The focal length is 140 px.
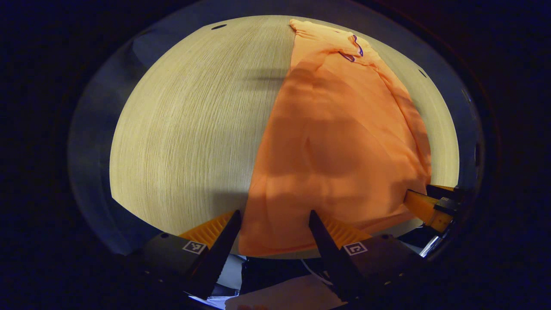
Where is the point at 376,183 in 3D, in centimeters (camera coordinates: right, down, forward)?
(13.3, 3.8, 14.4)

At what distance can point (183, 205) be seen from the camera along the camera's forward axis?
0.463 ft

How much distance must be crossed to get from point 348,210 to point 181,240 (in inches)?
6.79

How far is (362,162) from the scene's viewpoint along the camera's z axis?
0.146m

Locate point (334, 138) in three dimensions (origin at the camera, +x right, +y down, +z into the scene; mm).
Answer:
(68, -26, 149)

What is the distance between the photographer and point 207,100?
15.8 cm

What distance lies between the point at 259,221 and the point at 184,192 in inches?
4.07

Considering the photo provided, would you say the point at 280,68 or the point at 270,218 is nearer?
the point at 270,218

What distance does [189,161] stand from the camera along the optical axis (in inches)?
5.81

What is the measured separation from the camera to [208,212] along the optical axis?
0.465ft

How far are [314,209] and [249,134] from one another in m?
0.121

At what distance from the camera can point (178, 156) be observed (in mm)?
148

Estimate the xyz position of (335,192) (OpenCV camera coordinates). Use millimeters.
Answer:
(68, 45, 142)

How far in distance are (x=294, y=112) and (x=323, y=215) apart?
13.7 centimetres

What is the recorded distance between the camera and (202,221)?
0.140 metres

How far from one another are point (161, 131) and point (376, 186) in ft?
1.051

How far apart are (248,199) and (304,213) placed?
0.065 meters

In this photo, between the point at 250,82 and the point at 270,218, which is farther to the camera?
the point at 250,82

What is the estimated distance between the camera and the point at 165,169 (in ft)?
0.476

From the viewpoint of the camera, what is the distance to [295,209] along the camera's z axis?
0.140 meters
